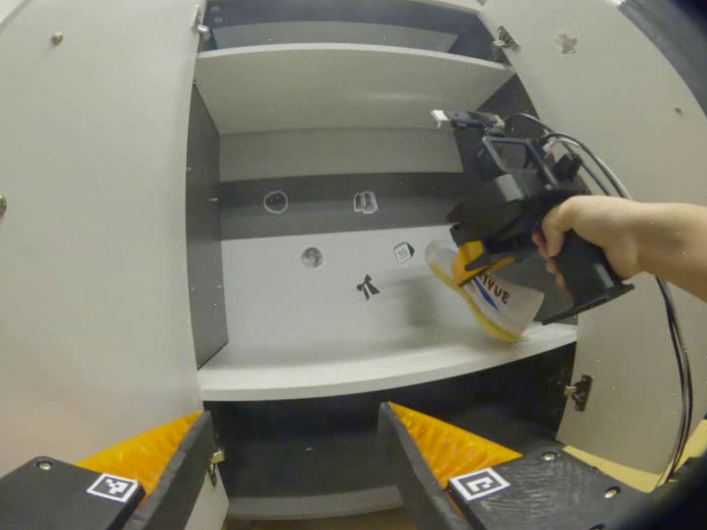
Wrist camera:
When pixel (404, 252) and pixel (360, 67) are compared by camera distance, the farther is pixel (404, 252).
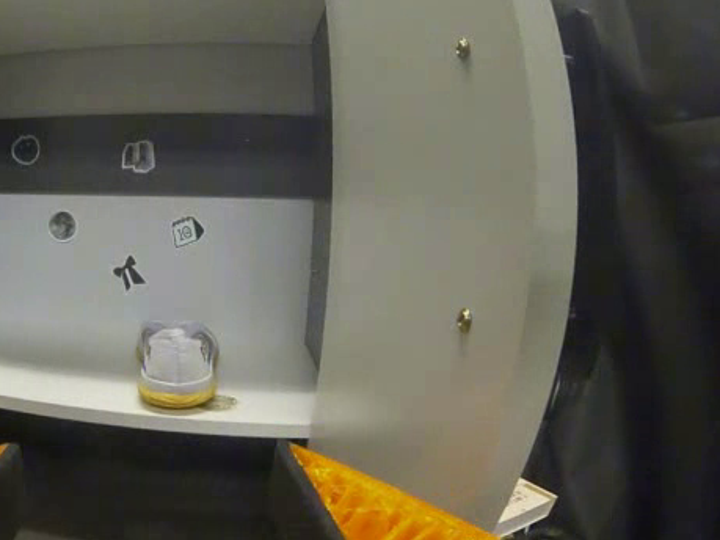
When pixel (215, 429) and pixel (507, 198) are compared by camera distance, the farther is pixel (215, 429).
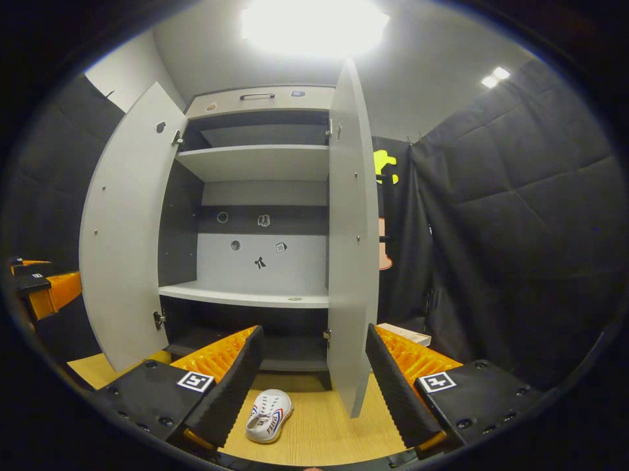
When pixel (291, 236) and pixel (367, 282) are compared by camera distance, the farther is pixel (291, 236).
